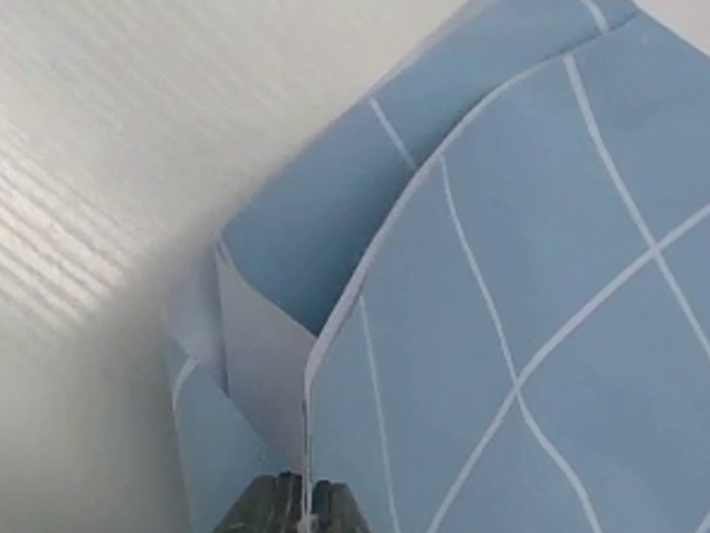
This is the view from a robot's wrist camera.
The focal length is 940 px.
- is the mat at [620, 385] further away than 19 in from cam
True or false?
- False
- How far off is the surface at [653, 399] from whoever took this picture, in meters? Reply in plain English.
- The surface at [653, 399] is at a depth of 0.32 m.
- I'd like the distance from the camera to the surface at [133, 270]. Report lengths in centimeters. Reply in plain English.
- The estimated depth of the surface at [133, 270] from the camera is 25 cm.
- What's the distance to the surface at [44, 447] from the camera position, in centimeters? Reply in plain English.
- The surface at [44, 447] appears at a camera distance of 24 cm.
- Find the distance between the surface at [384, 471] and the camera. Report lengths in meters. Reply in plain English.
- The depth of the surface at [384, 471] is 0.27 m.
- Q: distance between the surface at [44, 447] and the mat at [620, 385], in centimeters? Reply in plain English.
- The distance separating the surface at [44, 447] and the mat at [620, 385] is roughly 19 cm.
